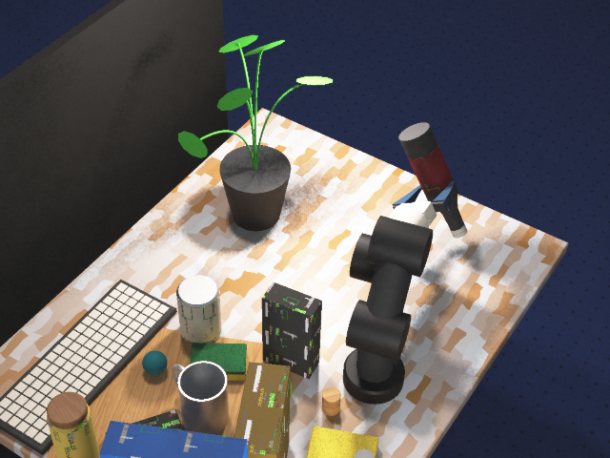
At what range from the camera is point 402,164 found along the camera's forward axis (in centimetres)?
329.1

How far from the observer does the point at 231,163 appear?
2.00m

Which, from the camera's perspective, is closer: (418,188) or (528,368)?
(418,188)

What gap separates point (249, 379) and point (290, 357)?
0.25 metres

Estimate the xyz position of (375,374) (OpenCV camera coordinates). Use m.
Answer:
(0.117, 0.243, 1.743)

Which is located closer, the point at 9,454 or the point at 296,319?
the point at 296,319

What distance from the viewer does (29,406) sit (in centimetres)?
173.2

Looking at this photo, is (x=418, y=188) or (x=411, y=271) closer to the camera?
(x=411, y=271)

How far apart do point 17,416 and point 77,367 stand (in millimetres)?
130

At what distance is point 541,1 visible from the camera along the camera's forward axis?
3.95 m

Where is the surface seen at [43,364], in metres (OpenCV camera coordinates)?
(-0.449, 0.233, 1.793)

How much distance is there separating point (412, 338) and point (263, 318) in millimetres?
295

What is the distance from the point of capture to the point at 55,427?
157.2 cm

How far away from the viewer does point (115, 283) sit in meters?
1.93

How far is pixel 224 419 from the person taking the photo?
1714 millimetres

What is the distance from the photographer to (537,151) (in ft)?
10.98

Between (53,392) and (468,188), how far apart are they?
5.842ft

